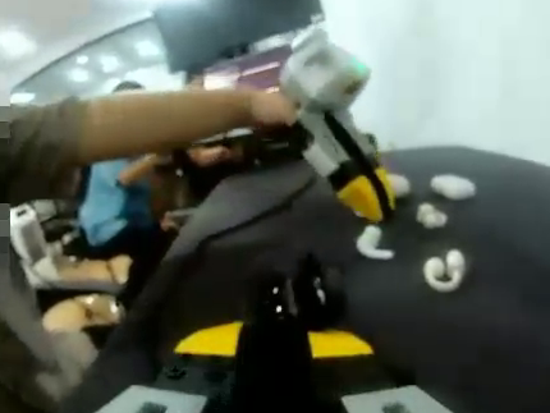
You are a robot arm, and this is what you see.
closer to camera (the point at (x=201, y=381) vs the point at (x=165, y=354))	the point at (x=201, y=381)
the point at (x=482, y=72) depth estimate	0.48 m
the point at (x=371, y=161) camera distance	0.28 m
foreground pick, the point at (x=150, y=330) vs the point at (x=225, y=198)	the point at (x=150, y=330)
